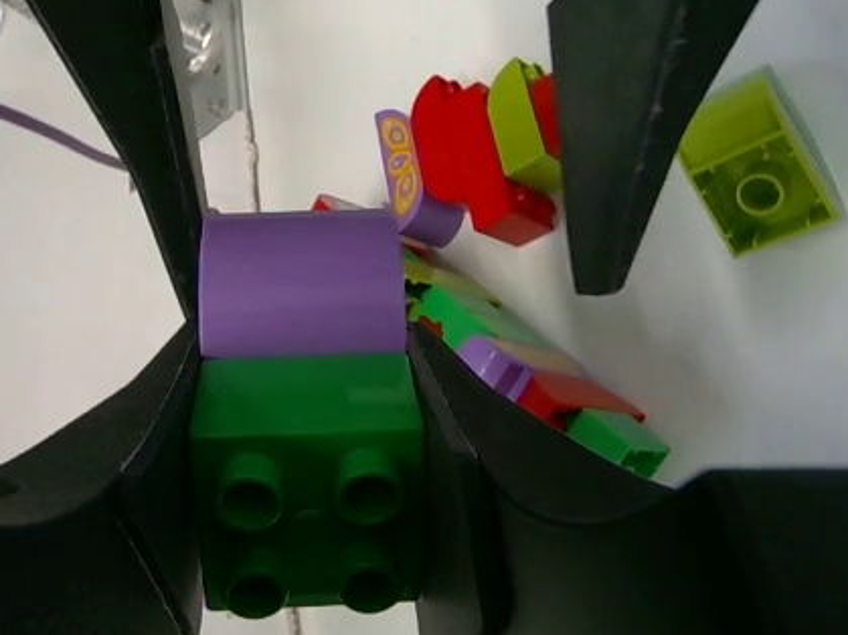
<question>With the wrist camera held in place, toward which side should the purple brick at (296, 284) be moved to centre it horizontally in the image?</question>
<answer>right</answer>
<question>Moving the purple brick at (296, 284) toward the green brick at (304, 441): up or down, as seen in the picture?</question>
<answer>down</answer>
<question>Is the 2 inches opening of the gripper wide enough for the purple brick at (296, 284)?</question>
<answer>yes</answer>
